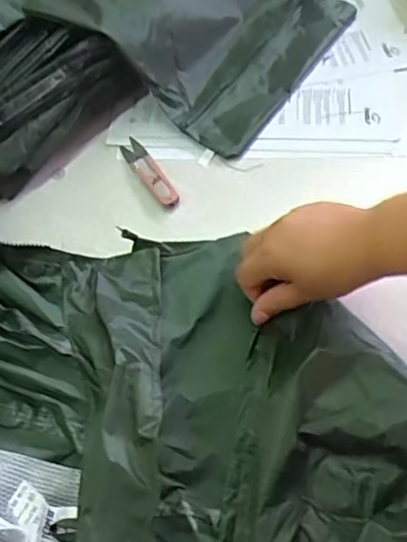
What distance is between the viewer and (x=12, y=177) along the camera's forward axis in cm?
56.5

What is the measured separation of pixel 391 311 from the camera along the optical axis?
48.7 centimetres

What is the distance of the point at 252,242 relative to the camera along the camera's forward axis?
47.0 cm

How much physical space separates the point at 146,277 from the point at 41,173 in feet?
0.571

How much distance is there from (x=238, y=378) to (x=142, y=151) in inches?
10.24

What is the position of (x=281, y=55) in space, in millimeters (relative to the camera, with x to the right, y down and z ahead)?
(85, -236, 658)

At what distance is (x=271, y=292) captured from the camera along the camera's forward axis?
0.457 metres

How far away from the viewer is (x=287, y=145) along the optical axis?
0.593m

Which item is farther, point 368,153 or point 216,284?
point 368,153

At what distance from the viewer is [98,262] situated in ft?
1.712

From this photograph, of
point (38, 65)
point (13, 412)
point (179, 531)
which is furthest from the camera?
point (38, 65)

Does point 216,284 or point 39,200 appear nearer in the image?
point 216,284

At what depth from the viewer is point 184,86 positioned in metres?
0.634

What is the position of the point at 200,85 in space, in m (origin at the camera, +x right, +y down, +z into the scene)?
(-0.003, -0.197, 0.637)

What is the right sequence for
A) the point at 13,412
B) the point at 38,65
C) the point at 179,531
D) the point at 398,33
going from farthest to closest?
the point at 398,33 > the point at 38,65 > the point at 13,412 > the point at 179,531

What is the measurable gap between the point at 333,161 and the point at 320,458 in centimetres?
30.6

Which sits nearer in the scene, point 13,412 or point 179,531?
point 179,531

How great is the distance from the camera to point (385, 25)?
0.680 m

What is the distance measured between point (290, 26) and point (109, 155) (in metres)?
0.265

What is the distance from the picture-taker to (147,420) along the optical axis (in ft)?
1.338

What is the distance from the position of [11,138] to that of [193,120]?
17.9 cm

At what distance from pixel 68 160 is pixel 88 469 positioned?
12.80 inches

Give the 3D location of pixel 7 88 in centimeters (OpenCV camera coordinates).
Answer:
(-17.9, -16.6, 55.1)
